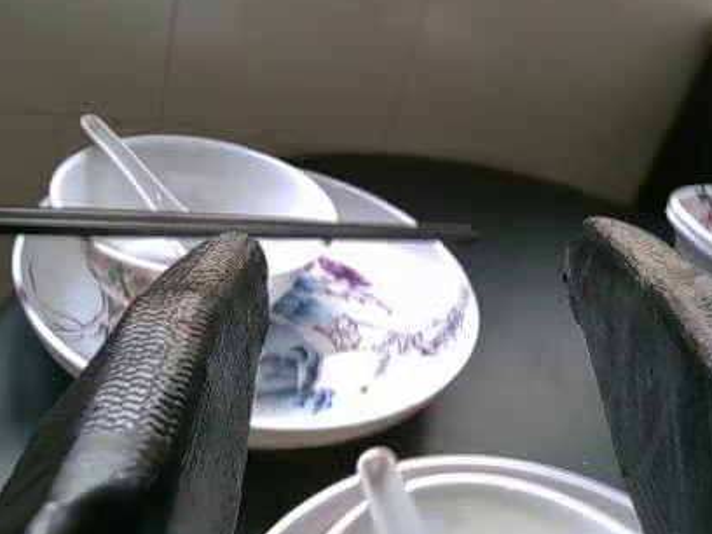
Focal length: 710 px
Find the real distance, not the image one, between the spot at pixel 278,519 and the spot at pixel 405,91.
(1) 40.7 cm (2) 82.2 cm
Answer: 1
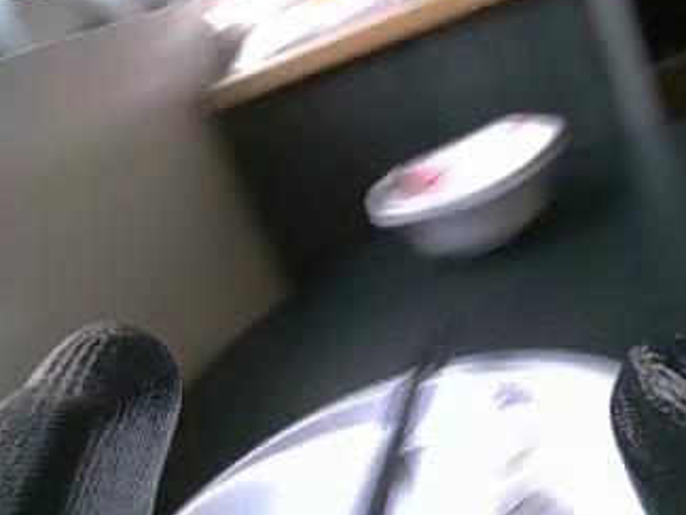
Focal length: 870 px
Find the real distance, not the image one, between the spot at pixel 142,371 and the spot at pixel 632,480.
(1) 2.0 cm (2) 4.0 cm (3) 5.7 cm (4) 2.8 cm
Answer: 3
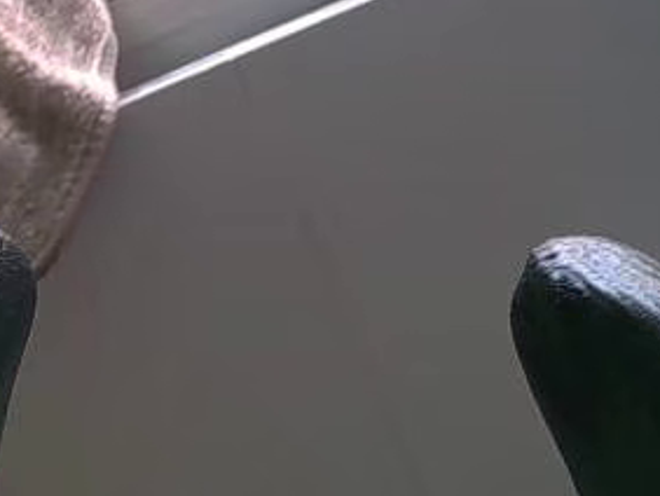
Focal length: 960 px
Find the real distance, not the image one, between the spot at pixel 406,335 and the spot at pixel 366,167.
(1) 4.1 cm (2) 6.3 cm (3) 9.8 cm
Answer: 2
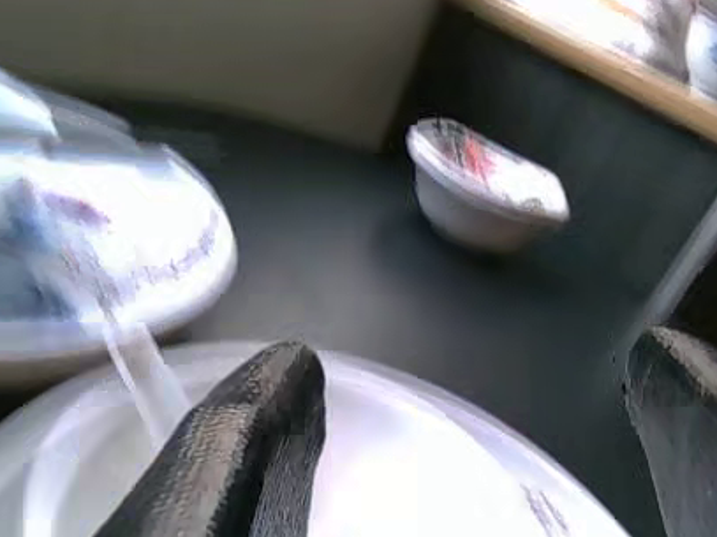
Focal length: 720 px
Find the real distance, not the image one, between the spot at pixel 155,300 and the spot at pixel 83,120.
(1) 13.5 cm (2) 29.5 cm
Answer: 1
